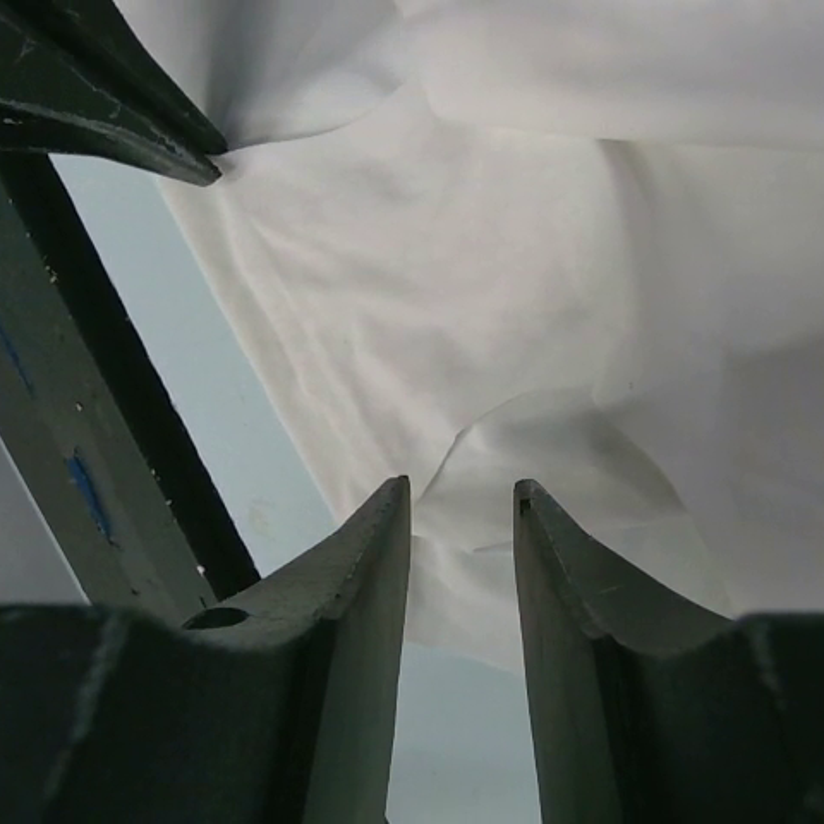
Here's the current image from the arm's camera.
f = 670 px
Q1. whats the distance to the cloth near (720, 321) from the gripper fingers
Answer in cm.
A1. 6.5 cm

